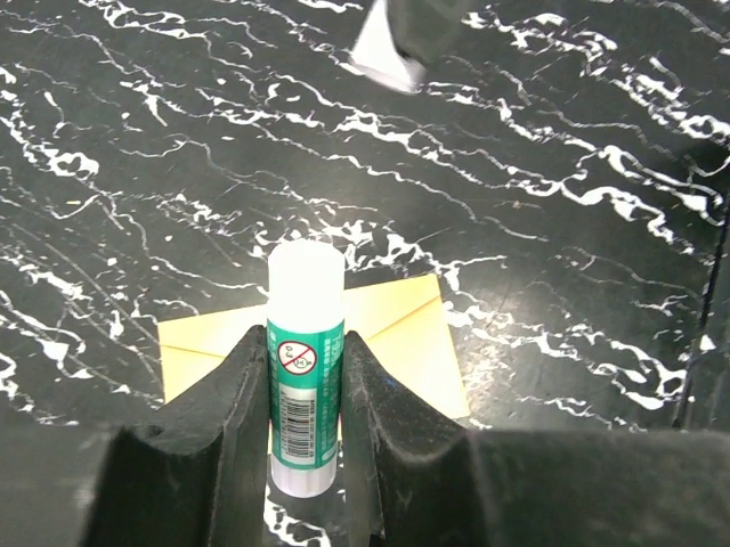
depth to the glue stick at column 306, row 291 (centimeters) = 10.7
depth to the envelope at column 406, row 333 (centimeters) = 38.4
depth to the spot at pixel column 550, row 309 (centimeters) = 40.5
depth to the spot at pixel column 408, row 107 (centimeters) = 44.7
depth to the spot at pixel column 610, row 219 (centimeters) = 43.4
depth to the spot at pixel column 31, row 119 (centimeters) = 40.8
